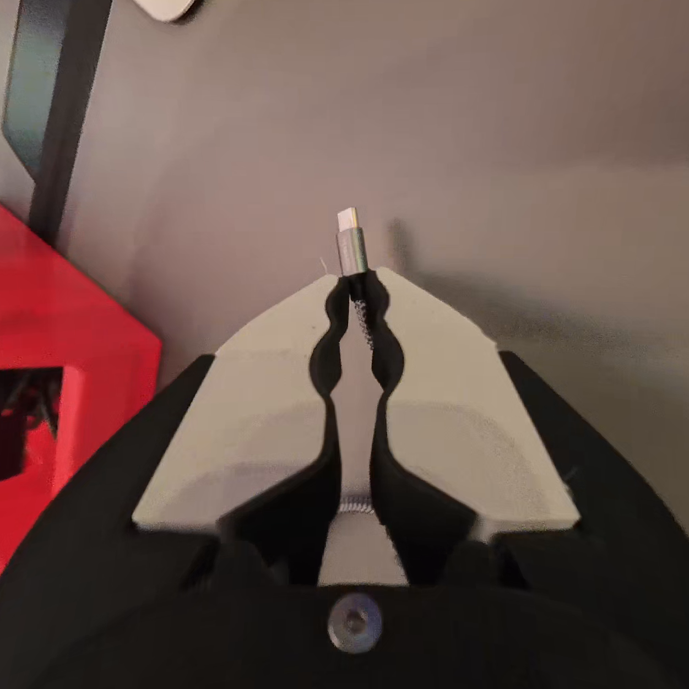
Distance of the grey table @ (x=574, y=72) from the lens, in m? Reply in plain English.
It's about 0.111 m away.
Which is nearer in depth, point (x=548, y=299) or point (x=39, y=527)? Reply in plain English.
Looks like point (x=39, y=527).
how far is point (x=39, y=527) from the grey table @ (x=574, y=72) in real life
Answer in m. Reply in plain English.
I'd say 0.149 m.
